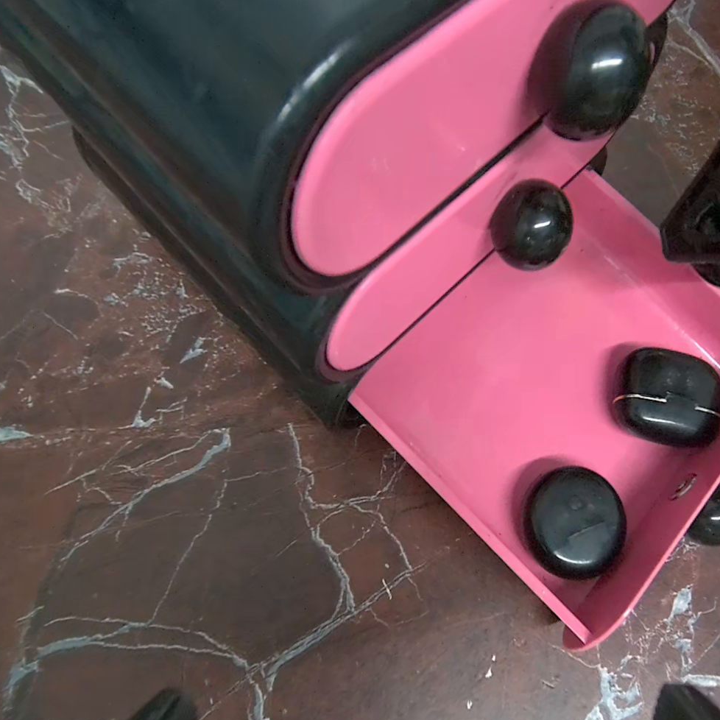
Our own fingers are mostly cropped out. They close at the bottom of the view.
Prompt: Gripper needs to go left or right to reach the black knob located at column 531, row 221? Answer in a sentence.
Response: With respect to the fingers, the black knob located at column 531, row 221 is located on the right.

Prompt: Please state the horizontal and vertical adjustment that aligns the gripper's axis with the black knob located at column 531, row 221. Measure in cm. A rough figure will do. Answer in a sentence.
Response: It's 4 cm right and 7 cm up in the gripper's frame.

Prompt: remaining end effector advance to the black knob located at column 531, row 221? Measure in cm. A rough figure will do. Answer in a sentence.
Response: The approach depth from the fingertips to the black knob located at column 531, row 221 is about 13 cm.

